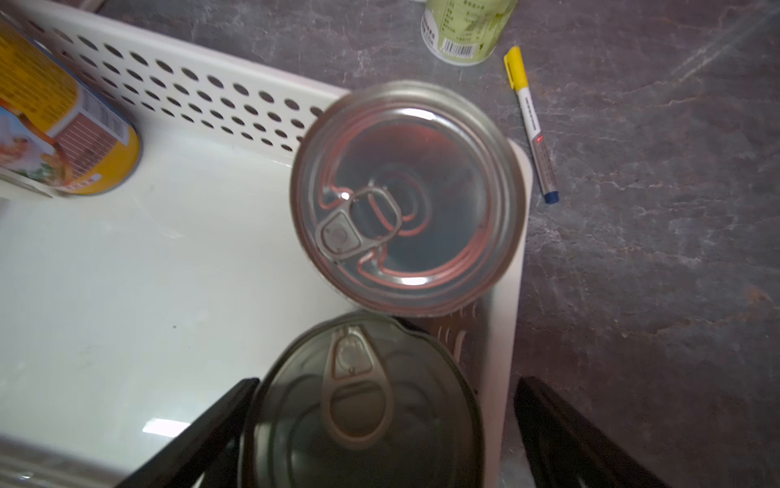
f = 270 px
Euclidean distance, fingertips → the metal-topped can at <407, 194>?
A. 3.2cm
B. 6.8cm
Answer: B
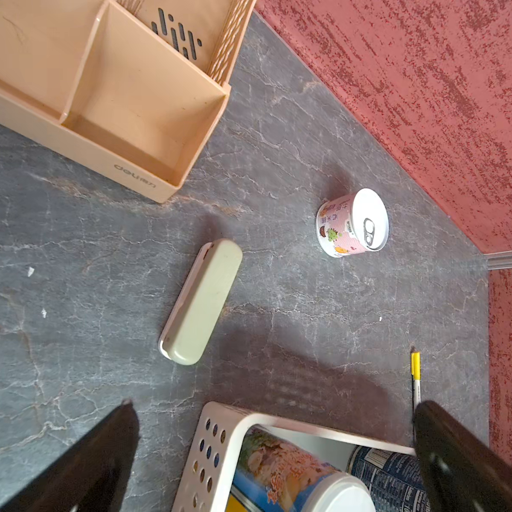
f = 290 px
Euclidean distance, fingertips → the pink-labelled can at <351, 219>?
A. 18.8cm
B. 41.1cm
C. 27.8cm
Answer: C
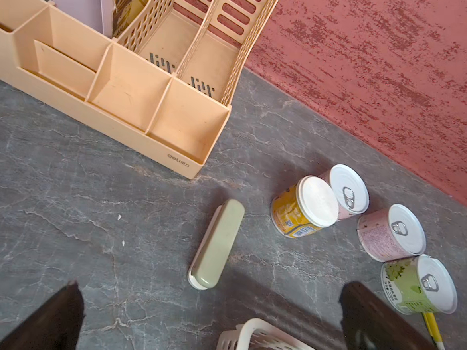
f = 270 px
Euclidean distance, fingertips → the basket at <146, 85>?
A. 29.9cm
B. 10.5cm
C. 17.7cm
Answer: A
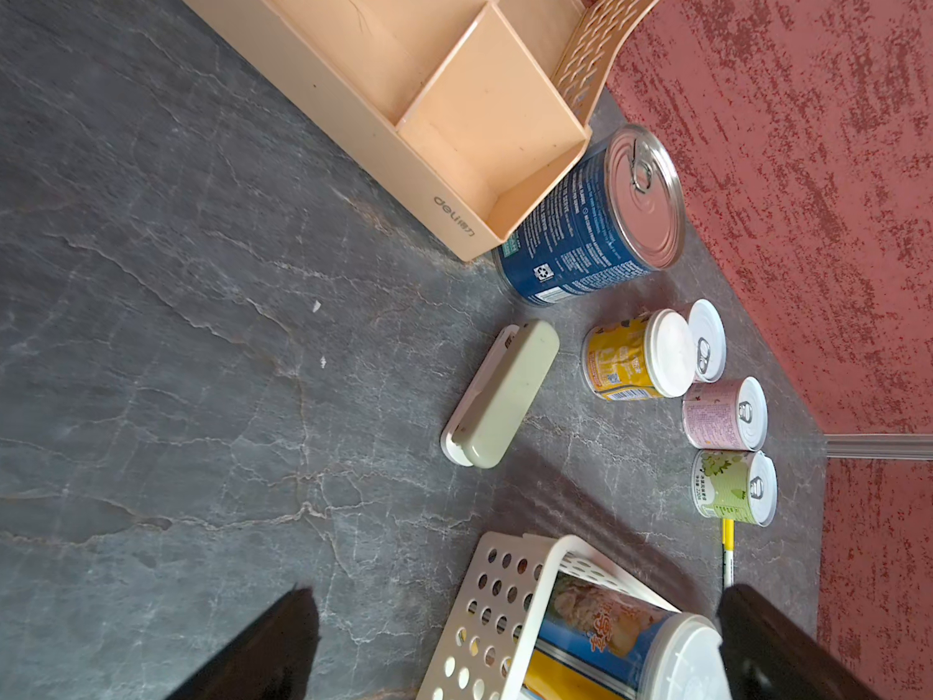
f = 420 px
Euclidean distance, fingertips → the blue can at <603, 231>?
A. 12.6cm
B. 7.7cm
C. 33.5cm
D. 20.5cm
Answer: D
